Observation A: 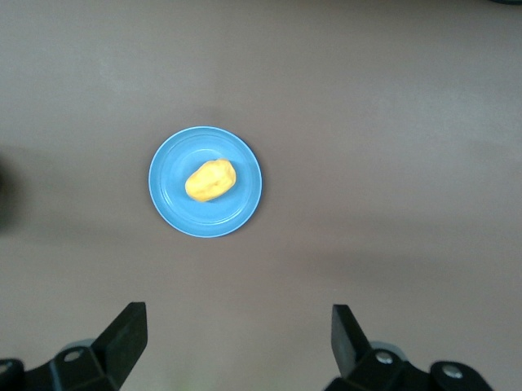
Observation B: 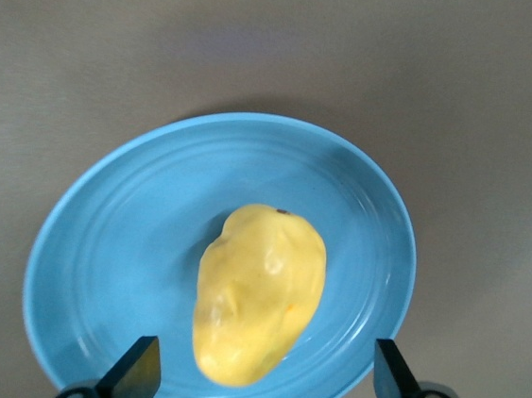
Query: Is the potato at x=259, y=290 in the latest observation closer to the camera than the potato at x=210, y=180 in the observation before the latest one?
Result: yes
